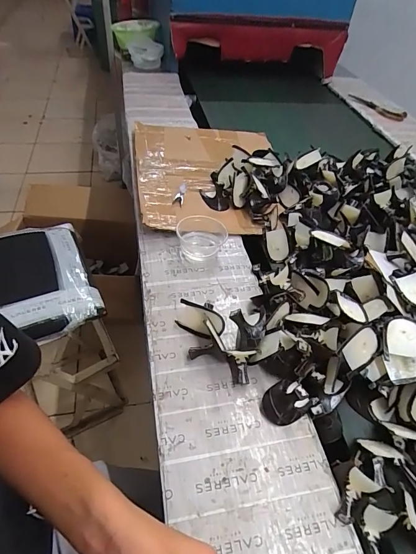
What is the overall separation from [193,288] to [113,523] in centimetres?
35.6

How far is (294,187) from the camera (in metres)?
0.777

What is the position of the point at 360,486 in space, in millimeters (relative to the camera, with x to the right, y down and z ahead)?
(170, 234, 394)

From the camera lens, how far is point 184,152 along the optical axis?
0.878m

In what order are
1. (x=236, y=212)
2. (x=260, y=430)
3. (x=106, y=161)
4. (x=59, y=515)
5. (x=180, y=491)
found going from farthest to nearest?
(x=106, y=161) → (x=236, y=212) → (x=260, y=430) → (x=180, y=491) → (x=59, y=515)

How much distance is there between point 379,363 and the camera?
1.570 feet

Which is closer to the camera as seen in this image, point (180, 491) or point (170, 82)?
point (180, 491)

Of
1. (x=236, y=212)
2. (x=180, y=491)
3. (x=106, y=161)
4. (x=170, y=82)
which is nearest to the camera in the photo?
(x=180, y=491)

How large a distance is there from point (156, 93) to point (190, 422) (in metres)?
1.101

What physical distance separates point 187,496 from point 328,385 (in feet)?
0.757

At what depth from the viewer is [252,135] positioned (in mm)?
1009

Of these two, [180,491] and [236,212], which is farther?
[236,212]

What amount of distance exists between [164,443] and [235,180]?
535mm

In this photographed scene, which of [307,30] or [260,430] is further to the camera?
[307,30]

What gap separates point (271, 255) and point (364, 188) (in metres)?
0.293

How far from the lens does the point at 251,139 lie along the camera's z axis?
101.2 centimetres

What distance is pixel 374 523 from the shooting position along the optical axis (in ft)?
1.252

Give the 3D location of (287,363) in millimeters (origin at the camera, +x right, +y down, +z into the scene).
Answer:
(108, 117, 479)

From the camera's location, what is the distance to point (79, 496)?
1.011 ft

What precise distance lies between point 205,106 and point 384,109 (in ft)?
1.979

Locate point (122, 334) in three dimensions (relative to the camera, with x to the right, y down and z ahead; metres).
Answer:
(-0.341, 0.232, 1.411)

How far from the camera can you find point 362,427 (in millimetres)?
474

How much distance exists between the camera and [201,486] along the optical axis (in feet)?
1.281
